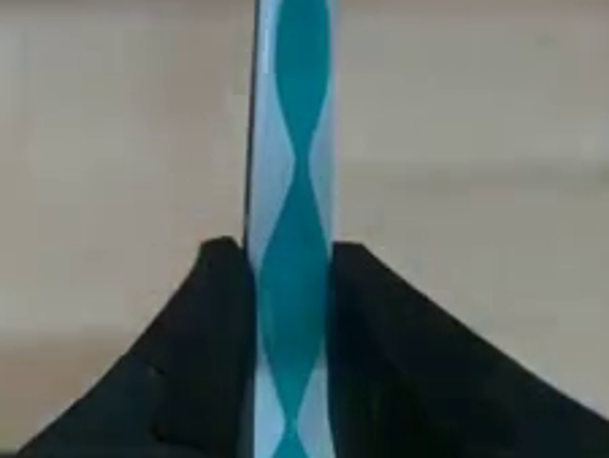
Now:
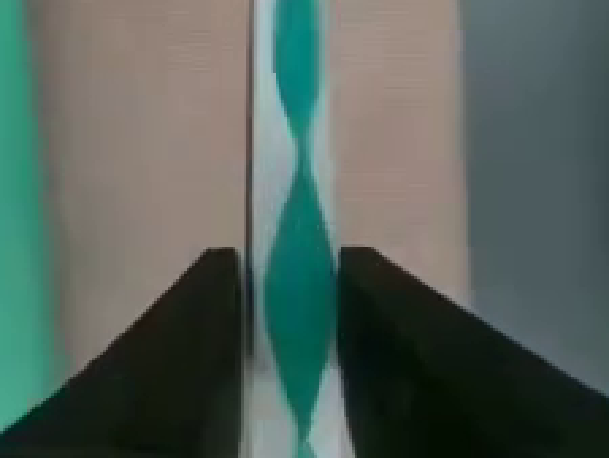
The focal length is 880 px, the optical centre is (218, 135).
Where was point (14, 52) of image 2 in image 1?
out of view
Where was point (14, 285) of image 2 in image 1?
out of view
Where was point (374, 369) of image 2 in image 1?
on the gripper
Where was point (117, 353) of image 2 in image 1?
on the gripper
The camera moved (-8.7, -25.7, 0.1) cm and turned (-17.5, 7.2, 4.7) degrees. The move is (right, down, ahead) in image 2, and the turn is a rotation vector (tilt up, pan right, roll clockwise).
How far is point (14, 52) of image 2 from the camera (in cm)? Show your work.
In image 1: out of view, so can't triangulate
Estimated depth ≈ 12.2 cm
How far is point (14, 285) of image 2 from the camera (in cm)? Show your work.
In image 1: out of view, so can't triangulate
Estimated depth ≈ 13.1 cm
